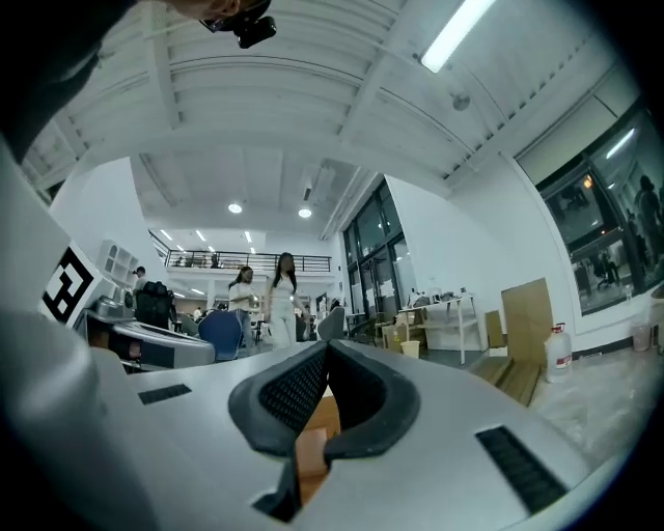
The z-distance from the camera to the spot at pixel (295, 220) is 6757 mm.
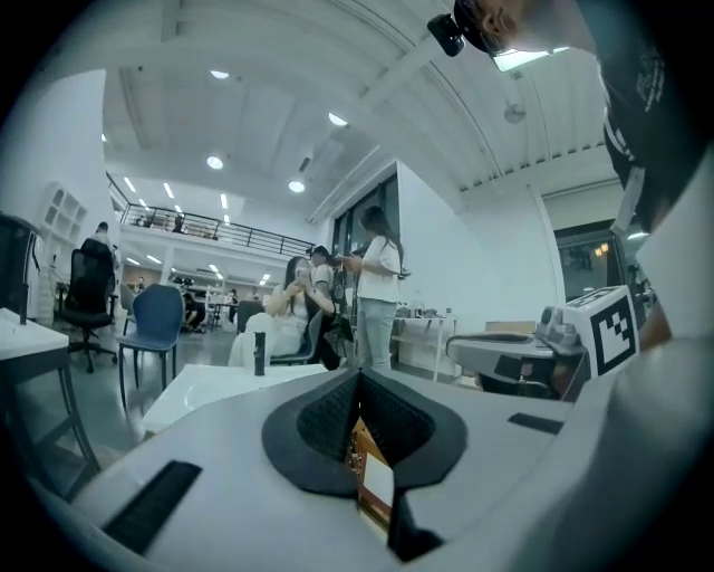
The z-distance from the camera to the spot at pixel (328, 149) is 3918 mm.
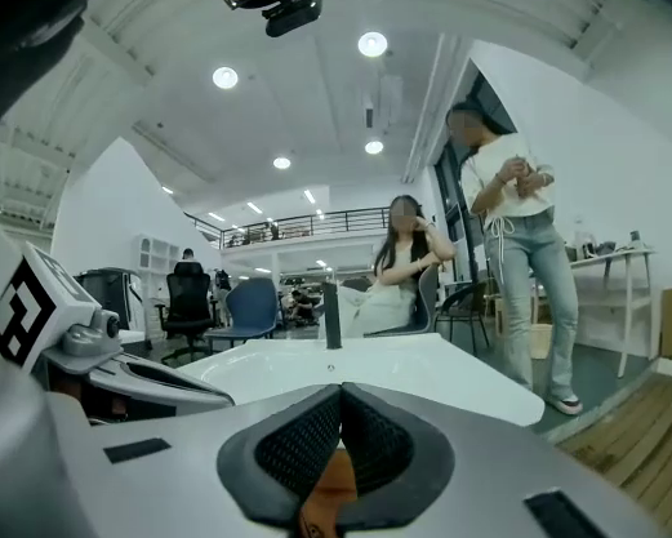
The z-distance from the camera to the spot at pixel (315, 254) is 6570 mm.
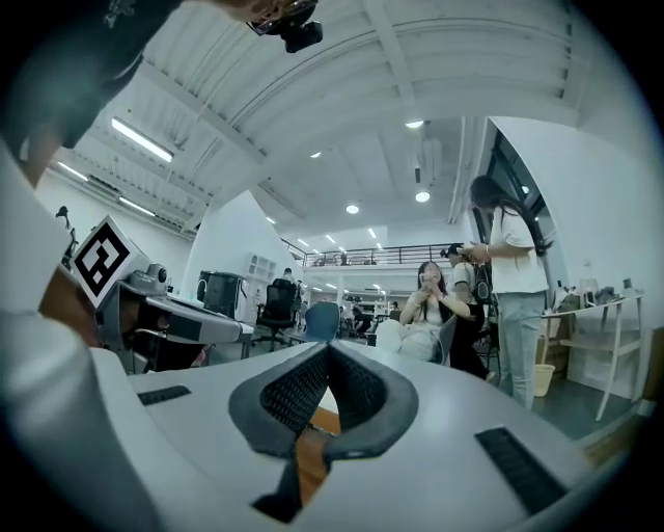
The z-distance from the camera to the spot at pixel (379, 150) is 3957 mm.
